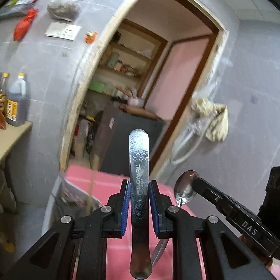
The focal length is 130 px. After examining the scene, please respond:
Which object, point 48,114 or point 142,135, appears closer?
point 142,135

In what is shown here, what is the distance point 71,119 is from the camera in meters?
0.64

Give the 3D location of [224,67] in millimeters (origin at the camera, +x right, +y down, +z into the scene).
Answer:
(662, -589, 772)

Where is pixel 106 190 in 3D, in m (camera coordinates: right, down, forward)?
(-0.107, 0.159, 0.388)

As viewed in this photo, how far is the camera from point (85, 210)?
7.02 inches

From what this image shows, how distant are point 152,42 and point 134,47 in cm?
30.2

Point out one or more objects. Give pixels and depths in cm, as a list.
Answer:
- flat steel utensil handle (139, 146): 11.9 cm
- steel spoon (184, 188): 15.9 cm

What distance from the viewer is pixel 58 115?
1.943 ft

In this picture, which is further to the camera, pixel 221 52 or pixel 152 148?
pixel 152 148

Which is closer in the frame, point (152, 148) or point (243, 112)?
point (243, 112)

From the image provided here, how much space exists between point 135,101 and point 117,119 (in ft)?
1.39

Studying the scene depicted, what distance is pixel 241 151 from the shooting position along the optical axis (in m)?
0.60

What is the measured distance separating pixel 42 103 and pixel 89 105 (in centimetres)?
130.4

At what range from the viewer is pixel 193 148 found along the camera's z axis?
0.88 m

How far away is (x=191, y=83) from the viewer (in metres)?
0.90

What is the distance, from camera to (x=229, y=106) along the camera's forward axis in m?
0.73

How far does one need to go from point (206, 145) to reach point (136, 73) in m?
1.55

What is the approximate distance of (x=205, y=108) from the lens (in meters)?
0.75
